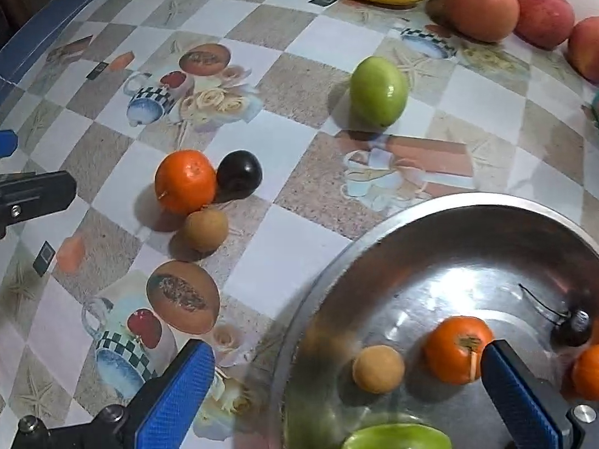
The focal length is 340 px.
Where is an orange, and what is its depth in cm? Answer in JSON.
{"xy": [186, 175], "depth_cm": 17.1}
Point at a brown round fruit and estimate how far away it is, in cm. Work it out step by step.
Pixel: (378, 368)
Opposite edges: (352, 369), (404, 369)
Apparent size = 404 - 352 = 52 px
Actual size ≈ 2.6 cm
Distance from the camera = focal length · actual size / apparent size = 340 · 2.6 / 52 = 17.0 cm
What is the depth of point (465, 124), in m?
0.227
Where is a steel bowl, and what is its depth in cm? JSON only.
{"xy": [461, 254], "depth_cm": 19.2}
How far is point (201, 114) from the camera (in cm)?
22.4
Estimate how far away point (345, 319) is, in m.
0.172
